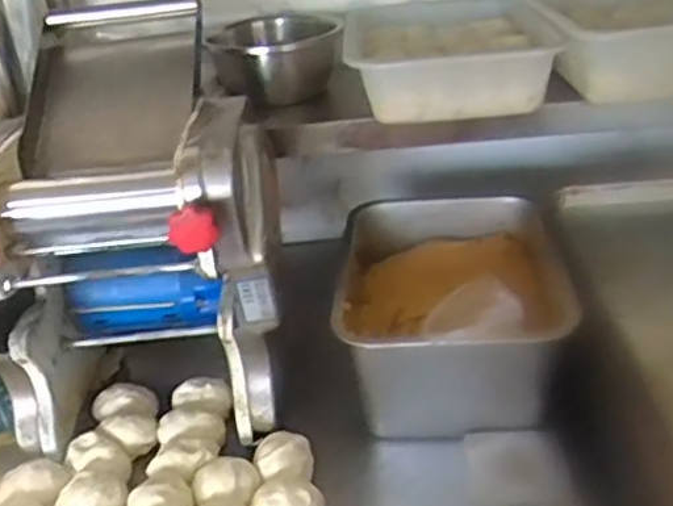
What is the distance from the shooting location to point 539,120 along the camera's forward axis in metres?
0.996

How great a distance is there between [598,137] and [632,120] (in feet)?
0.215

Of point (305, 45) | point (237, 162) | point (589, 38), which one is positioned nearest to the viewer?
point (237, 162)

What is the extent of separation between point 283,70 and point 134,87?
200 mm

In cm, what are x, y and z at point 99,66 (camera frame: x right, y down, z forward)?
(-29.0, -22.8, 96.3)

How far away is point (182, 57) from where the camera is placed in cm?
92.5

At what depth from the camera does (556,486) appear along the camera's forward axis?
0.806 metres

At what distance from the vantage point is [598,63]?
3.138 ft

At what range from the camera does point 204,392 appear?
95.0 cm

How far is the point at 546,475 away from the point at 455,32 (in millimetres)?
635

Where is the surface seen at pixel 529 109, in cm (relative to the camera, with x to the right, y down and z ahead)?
(23.2, -17.2, 93.3)

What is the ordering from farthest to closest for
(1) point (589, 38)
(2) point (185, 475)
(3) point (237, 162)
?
(1) point (589, 38) > (2) point (185, 475) > (3) point (237, 162)

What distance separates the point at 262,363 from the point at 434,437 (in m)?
0.219

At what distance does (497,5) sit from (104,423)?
2.586ft

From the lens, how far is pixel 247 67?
3.388 feet

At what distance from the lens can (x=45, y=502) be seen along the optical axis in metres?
0.820

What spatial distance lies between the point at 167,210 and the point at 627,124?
0.673 metres

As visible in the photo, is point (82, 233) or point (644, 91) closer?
point (82, 233)

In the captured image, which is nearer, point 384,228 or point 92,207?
point 92,207

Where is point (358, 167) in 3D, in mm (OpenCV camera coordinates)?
(36, -141, 1286)

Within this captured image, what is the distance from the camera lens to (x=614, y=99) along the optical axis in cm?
100.0

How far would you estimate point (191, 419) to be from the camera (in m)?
0.901

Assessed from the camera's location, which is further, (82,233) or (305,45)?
(305,45)
